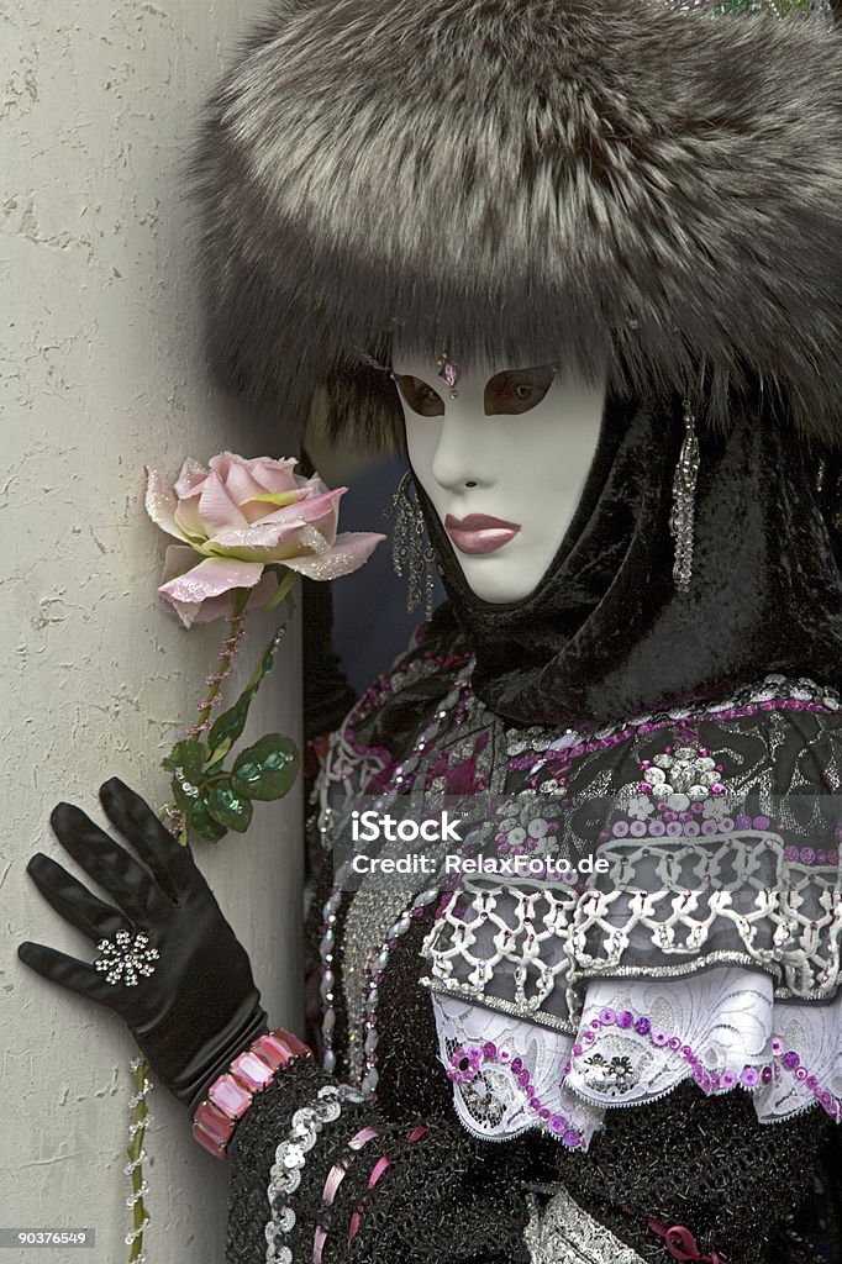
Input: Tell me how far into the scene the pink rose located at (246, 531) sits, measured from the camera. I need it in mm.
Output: 1301 mm.
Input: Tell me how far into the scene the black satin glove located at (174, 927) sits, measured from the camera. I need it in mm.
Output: 1315 mm.
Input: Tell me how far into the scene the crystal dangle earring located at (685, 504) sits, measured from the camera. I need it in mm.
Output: 1253 mm.
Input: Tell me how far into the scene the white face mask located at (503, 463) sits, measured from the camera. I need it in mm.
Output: 1266 mm.
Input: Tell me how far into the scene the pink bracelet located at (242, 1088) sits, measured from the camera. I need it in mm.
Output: 1338 mm.
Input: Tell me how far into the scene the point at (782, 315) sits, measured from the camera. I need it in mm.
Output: 1171 mm.
